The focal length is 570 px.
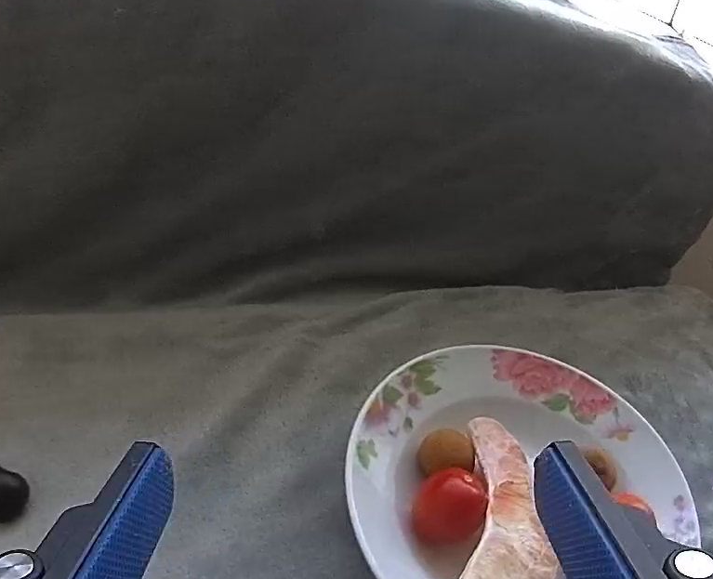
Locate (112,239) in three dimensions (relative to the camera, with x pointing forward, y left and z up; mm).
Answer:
(309, 140, 29)

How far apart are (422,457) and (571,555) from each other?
164 mm

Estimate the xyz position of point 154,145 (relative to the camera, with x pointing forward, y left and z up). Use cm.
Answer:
(28.4, 10.7, 7.7)

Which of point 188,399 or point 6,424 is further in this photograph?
point 188,399

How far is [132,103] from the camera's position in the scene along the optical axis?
0.868ft

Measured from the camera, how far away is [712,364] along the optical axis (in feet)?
1.289

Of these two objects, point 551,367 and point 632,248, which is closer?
point 551,367

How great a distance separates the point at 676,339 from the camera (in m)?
0.408

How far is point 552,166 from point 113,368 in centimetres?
30.8

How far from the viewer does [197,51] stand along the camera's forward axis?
10.23 inches

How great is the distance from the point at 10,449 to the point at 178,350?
0.104 metres

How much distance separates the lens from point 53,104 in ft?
0.814

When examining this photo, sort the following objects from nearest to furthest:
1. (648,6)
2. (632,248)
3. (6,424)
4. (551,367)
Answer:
(6,424), (551,367), (632,248), (648,6)

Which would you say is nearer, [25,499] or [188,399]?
[25,499]

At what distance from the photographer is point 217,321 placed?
313 mm

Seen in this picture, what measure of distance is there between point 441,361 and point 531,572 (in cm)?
12.0

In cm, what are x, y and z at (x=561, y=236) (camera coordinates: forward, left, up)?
(42.1, -15.8, 4.1)

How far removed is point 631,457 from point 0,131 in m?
0.374

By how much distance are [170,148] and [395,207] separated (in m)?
0.145

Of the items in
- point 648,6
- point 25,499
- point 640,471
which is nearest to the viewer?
point 25,499

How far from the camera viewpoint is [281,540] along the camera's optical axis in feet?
0.732

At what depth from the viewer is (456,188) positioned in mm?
365

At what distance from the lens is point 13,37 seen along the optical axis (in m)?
0.220
